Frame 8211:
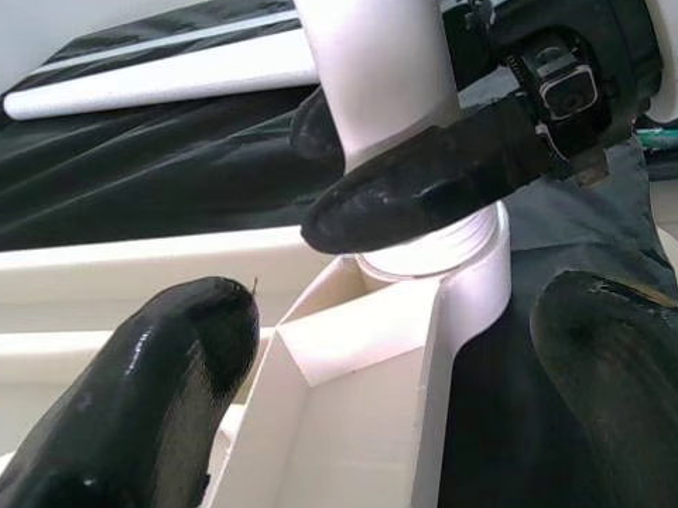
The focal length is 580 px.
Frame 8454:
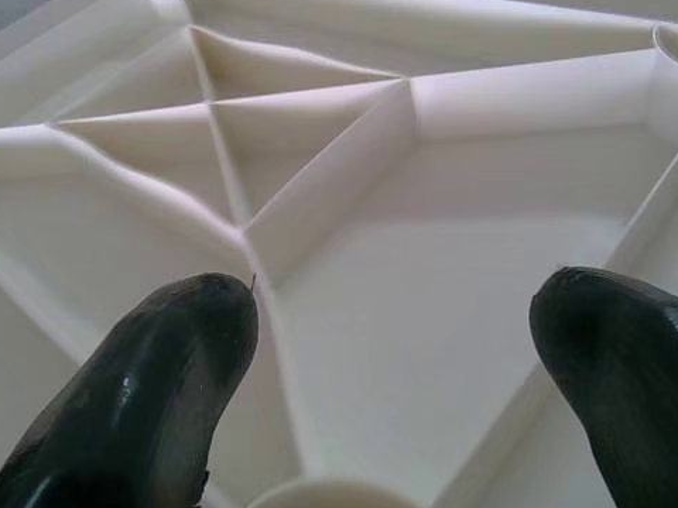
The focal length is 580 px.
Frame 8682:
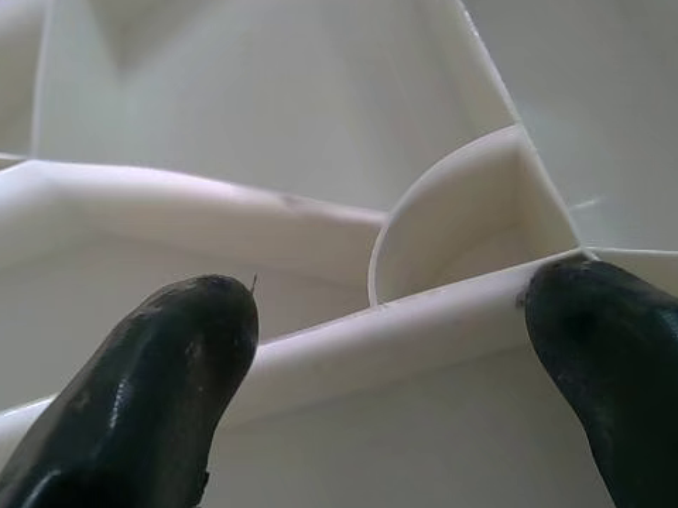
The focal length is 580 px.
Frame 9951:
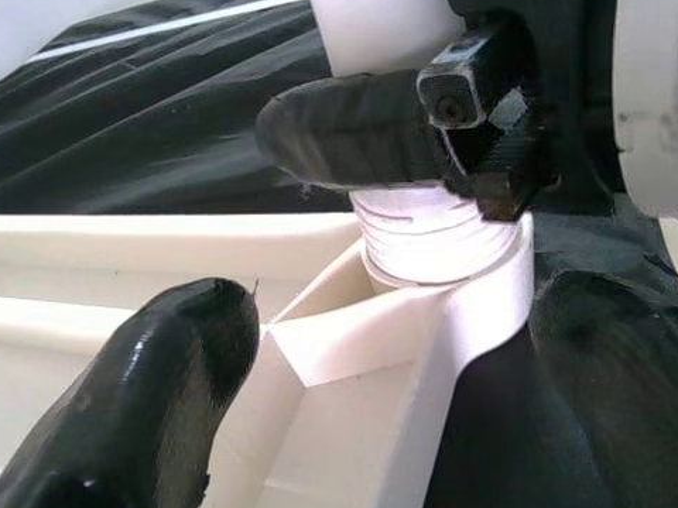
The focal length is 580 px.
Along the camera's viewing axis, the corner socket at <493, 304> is 0.18 meters out.
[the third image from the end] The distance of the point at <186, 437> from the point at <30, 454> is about 0.02 meters.
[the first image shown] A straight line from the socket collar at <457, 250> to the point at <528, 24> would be 0.07 meters long.
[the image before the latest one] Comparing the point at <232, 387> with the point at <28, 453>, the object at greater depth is the point at <232, 387>.
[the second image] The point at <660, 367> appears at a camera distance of 0.07 meters.
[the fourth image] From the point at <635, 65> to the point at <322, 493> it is 0.14 meters.
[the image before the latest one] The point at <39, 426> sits 0.06 meters from the camera.
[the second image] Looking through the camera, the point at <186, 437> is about 0.07 meters away.
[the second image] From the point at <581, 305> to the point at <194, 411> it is 0.06 meters.
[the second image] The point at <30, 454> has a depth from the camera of 0.06 meters.
